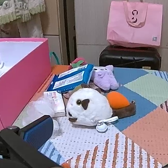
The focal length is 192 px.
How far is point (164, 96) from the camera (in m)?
0.463
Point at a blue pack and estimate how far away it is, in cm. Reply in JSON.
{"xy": [73, 79], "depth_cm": 44.6}
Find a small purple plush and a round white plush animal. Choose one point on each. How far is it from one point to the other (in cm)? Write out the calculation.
Small purple plush: at (104, 78), depth ≈ 47.8 cm
Round white plush animal: at (89, 106), depth ≈ 33.9 cm
Offset across the image ≈ 5.3 cm
Depth offset = 47.8 - 33.9 = 13.9 cm
Distance = √(offset across the image² + depth offset²) = √(5.3² + 13.9²) = 14.9 cm
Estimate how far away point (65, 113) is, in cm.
40.1
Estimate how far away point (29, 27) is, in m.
1.287
